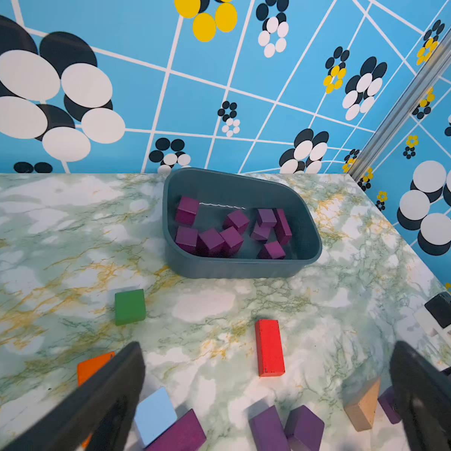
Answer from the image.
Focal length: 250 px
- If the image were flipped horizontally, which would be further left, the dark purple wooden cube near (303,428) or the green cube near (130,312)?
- the dark purple wooden cube
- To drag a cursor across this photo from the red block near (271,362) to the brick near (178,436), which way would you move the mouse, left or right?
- left
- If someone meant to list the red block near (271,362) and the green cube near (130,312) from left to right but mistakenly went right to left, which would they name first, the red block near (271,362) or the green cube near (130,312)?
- the red block
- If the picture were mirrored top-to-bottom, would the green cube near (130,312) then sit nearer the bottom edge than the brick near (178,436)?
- yes
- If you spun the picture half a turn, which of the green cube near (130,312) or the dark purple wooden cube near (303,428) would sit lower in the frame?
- the green cube
